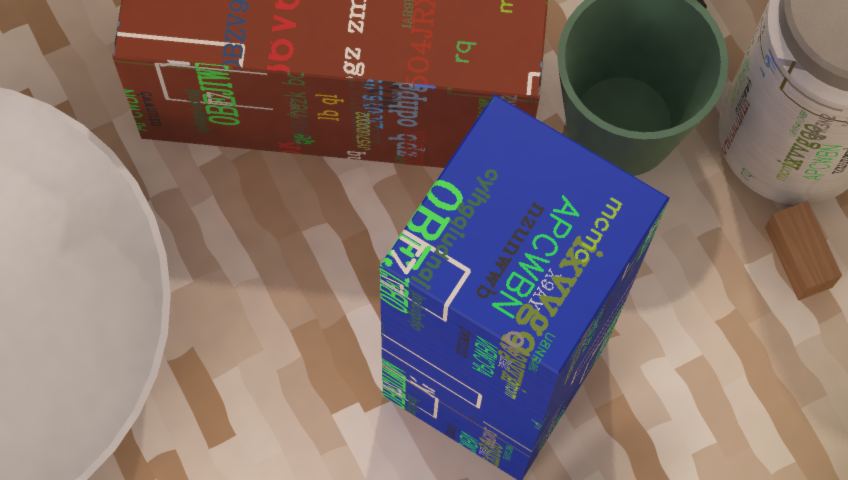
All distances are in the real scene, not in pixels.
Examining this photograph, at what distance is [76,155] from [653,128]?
0.250 m

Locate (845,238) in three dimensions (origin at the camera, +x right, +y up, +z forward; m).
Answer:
(0.183, 0.001, 0.847)

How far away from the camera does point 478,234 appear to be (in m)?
0.640

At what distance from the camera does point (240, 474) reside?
813 millimetres

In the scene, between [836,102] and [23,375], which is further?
[23,375]

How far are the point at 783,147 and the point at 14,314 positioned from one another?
1.078 ft

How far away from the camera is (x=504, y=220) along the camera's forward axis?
2.104 feet

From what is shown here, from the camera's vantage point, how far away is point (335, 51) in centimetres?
76.8

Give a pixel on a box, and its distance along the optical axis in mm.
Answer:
[510,284], 635 mm

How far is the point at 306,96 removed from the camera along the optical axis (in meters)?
0.786

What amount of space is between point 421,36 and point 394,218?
4.13 inches

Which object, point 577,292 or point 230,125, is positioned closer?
point 577,292

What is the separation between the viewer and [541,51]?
769 mm

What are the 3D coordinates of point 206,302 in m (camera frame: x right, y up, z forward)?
(-0.093, -0.027, 0.834)

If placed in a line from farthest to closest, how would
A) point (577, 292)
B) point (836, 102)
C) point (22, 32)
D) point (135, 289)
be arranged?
point (22, 32), point (135, 289), point (836, 102), point (577, 292)

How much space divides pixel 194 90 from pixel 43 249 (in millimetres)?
104

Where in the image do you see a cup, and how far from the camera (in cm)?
(639, 77), 86.1 cm

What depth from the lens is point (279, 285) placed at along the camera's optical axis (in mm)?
837

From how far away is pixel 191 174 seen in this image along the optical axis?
851mm
